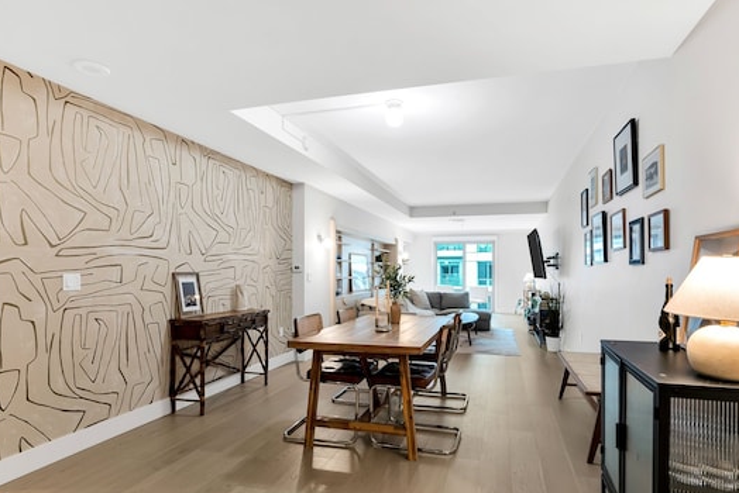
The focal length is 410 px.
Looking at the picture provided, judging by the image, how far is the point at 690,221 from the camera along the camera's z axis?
1.85 metres

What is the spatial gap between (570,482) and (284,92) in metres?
2.97

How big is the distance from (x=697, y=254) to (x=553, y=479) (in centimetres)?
147

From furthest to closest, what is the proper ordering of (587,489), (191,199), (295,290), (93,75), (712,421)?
(295,290)
(191,199)
(93,75)
(587,489)
(712,421)

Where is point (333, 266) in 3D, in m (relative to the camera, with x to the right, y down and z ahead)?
(-0.54, 0.32, 6.28)

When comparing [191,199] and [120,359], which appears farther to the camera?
[191,199]

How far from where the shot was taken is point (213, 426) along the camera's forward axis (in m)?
3.24

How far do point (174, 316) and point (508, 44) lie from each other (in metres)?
3.33

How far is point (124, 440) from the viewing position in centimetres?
300

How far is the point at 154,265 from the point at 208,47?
1.96 m

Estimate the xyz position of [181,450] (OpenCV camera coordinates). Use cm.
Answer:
(-128, 140, 281)

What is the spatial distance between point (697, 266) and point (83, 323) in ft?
11.4

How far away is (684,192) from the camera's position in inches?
75.1

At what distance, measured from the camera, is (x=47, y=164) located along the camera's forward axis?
272 cm

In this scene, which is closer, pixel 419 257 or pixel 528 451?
pixel 528 451

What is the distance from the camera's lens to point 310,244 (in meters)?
5.65

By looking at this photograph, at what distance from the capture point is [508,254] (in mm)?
11687

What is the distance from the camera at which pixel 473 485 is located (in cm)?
222

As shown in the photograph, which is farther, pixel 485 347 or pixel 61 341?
pixel 485 347

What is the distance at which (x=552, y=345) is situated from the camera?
5.93 metres

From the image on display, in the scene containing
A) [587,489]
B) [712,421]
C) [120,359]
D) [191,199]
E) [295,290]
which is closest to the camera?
[712,421]

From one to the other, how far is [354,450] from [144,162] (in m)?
2.76

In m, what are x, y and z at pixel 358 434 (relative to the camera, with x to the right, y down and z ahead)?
(-0.07, 1.42, 3.01)
